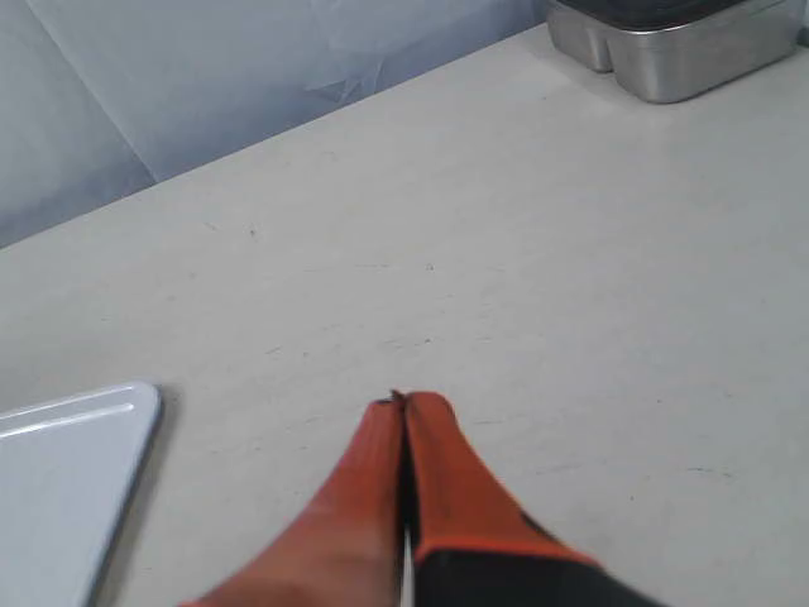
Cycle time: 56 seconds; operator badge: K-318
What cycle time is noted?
56 seconds

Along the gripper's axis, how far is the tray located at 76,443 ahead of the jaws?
23.2cm.

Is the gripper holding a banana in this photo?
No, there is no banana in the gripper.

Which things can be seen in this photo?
Pale tabletop, orange gripper fingers, grey tray, metallic container, grey sheeting

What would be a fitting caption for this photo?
An orange gripper reaches over a scuffed, pale table with a shallow tray and a shiny container near the edges.

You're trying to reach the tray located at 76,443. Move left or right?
Left.

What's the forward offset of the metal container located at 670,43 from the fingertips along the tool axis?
35.4cm.

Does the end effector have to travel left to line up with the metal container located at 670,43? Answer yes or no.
No.

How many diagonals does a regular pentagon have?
Five

